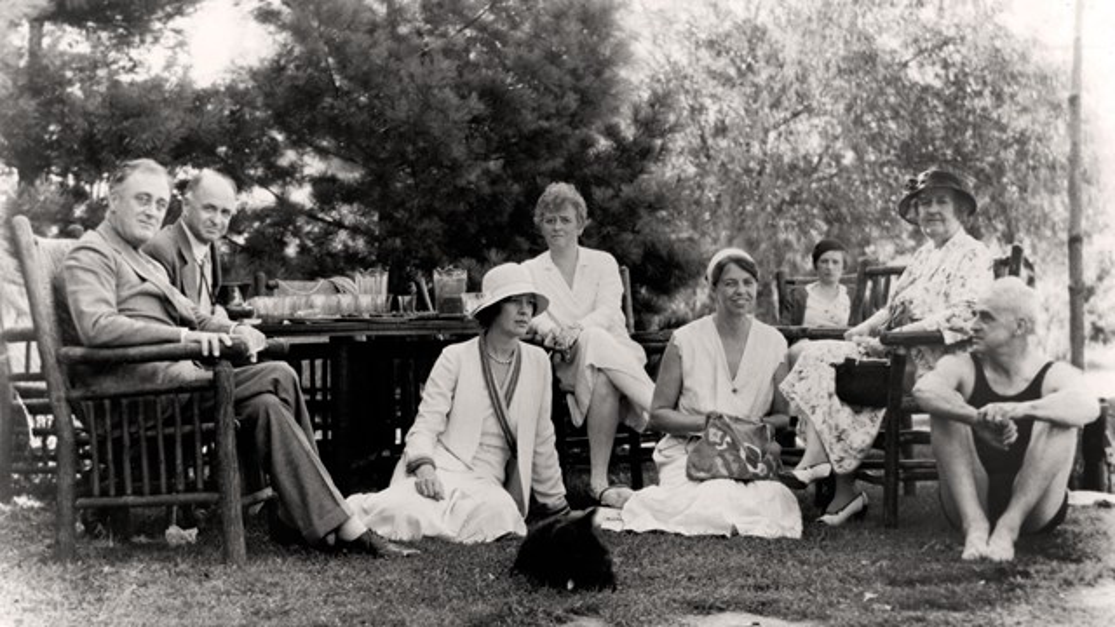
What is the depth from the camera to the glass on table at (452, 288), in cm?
570.9
